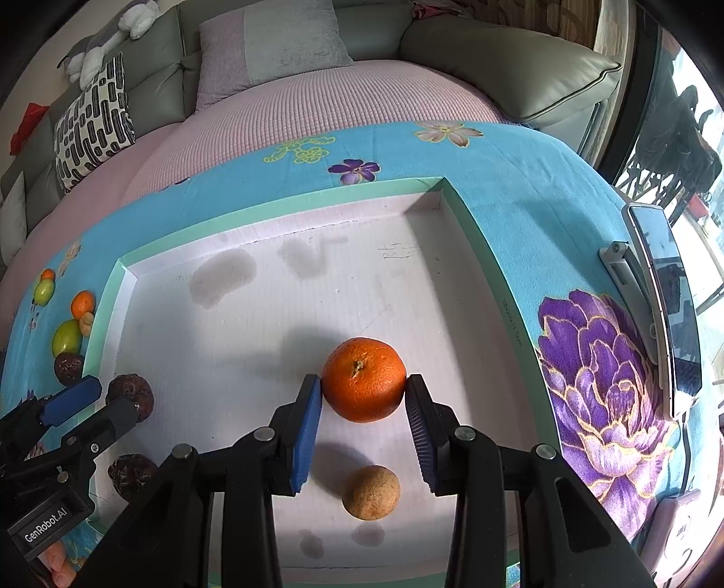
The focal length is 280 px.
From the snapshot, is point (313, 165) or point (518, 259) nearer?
point (518, 259)

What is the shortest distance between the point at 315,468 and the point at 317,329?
78 millimetres

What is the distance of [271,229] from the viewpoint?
19.7 cm

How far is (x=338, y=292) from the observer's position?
172 millimetres

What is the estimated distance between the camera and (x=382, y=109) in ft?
1.06

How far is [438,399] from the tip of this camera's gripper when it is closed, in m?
0.04

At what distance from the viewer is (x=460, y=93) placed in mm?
338

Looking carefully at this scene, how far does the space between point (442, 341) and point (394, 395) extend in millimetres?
53

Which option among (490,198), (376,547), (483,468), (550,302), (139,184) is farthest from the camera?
(139,184)

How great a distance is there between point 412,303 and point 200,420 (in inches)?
5.83

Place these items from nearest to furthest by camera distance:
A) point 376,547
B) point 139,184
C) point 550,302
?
point 376,547 → point 550,302 → point 139,184

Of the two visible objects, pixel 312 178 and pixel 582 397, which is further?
pixel 312 178

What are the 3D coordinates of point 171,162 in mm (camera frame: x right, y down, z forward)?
(-319, -251, 338)

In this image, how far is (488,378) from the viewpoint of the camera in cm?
13.6

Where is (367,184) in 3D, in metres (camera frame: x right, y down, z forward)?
(0.005, -0.087, 0.177)

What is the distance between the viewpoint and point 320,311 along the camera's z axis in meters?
0.17

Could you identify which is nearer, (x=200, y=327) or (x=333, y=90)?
(x=200, y=327)

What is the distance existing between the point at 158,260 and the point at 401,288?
0.21 m

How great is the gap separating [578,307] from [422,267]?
0.11 m

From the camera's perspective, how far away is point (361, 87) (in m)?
0.36

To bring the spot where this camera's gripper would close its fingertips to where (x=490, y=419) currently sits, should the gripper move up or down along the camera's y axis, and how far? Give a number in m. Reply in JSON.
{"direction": "down", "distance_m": 0.020}

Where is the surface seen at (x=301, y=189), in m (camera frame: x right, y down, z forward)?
(-0.053, -0.110, 0.230)

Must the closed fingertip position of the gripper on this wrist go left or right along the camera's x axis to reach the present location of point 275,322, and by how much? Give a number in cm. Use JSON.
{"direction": "left", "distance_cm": 5.4}

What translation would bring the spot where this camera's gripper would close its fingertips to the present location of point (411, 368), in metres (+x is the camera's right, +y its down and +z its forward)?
(0.026, -0.006, 0.015)

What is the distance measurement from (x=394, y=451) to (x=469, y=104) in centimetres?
47.8

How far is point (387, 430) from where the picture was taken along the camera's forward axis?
130 millimetres

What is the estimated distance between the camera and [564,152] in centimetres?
24.3
